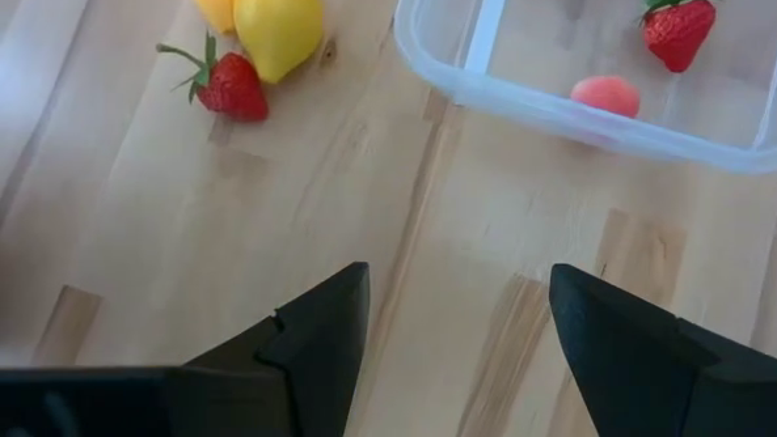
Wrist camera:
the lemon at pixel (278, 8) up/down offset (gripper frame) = 8 cm up
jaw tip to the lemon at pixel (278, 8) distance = 17 cm
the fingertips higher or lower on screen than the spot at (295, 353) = higher
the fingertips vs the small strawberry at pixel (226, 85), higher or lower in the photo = lower
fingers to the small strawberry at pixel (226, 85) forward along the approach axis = 12 cm
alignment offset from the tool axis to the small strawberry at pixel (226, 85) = 11 cm left and 4 cm up
